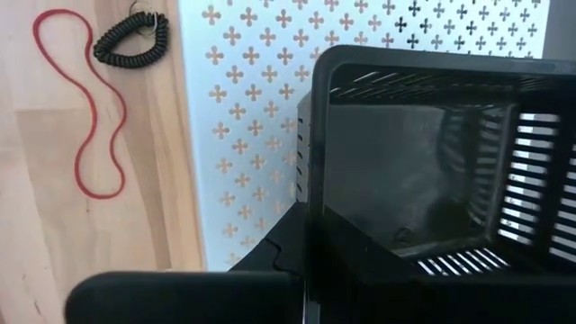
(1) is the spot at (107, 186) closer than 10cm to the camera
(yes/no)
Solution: No
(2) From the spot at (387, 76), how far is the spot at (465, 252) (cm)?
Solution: Approximately 13.8cm
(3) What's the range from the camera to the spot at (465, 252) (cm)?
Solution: Approximately 17.6cm
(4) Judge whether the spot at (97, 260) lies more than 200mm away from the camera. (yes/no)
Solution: Yes
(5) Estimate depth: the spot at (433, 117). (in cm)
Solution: Approximately 16.0cm
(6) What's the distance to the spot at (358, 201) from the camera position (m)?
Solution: Approximately 0.160m
